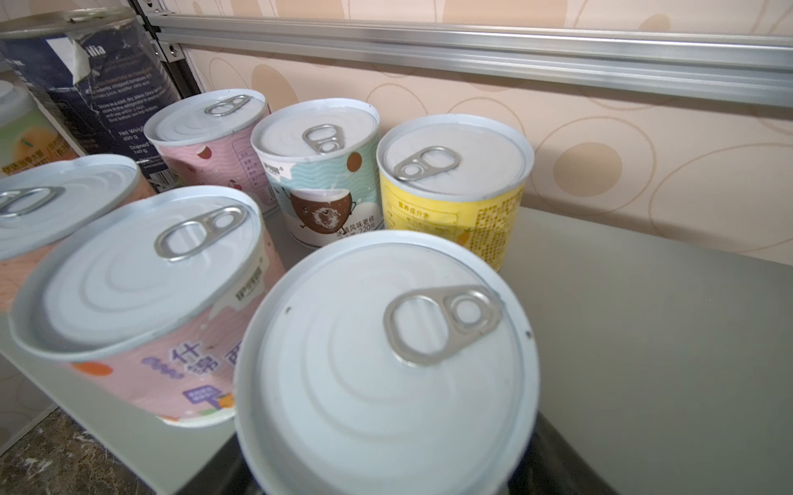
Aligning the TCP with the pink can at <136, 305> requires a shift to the left.
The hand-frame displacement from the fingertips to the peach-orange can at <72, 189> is 148 mm to the left, 51 mm up and 65 mm forward.
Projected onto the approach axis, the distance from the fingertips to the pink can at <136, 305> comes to 6 mm.
